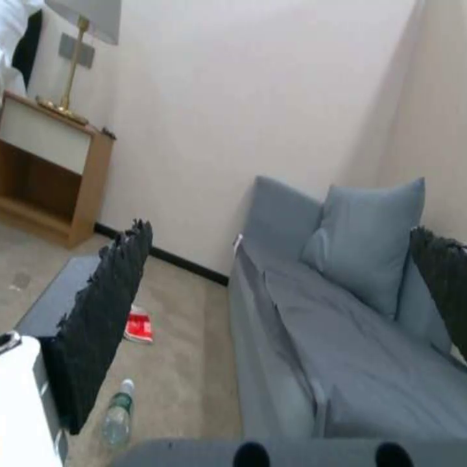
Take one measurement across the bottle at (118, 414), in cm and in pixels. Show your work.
True size: about 5.5 cm
Endpoints: (105, 413), (131, 415)
Apparent size = sqrt((131 - 105)^2 + (415 - 413)^2) = 26 px
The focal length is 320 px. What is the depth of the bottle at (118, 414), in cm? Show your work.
Depth = focal length * true size / apparent size = 320 * 5.5 / 26 = 67.7 cm
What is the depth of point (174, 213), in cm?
193.2
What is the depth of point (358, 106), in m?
2.030
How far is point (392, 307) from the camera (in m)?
1.346
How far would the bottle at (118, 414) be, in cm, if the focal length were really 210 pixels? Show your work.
Depth = focal length * true size / apparent size = 210 * 5.5 / 26 = 44.4 cm
